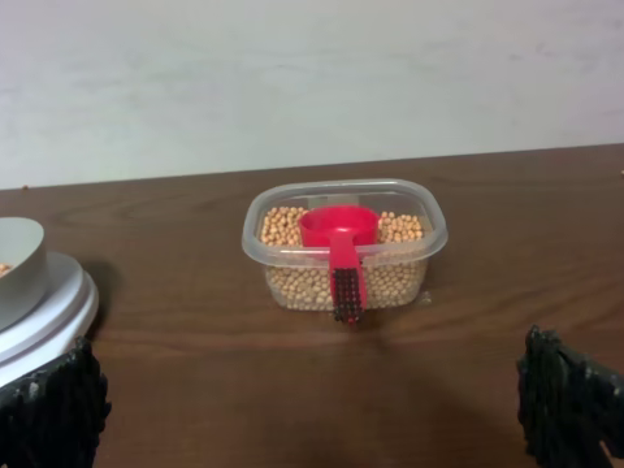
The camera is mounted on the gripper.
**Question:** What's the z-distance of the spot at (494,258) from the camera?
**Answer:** 40 centimeters.

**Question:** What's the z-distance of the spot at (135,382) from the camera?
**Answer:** 30 centimeters.

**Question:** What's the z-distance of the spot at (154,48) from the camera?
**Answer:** 52 centimeters.

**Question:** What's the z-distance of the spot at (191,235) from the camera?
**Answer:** 47 centimeters.

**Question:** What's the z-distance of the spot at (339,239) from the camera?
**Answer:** 31 centimeters.

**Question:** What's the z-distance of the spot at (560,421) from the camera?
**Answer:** 8 centimeters.

